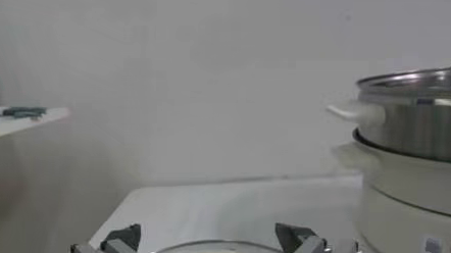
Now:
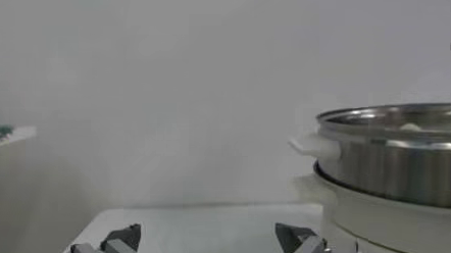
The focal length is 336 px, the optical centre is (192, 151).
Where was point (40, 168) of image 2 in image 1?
[71, 149]
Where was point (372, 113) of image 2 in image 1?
[417, 78]
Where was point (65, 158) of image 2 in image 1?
[96, 138]
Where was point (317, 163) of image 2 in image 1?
[357, 131]
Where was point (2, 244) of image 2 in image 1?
[39, 223]
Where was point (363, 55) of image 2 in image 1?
[400, 19]
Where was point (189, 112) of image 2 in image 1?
[217, 87]
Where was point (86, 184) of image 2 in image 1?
[116, 163]
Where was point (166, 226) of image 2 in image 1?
[199, 202]
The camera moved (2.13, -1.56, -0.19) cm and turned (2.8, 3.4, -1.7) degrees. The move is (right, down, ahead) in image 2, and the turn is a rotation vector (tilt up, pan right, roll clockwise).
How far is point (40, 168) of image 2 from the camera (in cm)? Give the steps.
Match in image 1: (71, 149)
Lens distortion: small
Corrected for the turn = (71, 149) rotated by (-2.8, -3.4, 1.7) degrees = (48, 162)
Disparity in x = 48 − 40 = 8 px, too small to triangulate
Estimated depth ≈ 79.4 cm
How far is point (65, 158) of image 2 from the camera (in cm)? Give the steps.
Match in image 1: (96, 138)
Lens distortion: small
Corrected for the turn = (96, 138) rotated by (-2.8, -3.4, 1.7) degrees = (74, 151)
Disparity in x = 74 − 65 = 9 px, too small to triangulate
Estimated depth ≈ 78.3 cm
